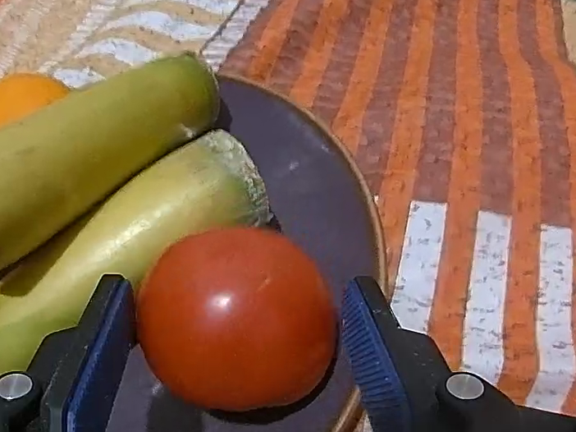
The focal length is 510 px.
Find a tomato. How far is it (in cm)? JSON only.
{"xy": [233, 310], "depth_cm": 11.2}
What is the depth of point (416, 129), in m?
0.189
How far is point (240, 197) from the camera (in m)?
0.149
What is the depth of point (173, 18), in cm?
26.7
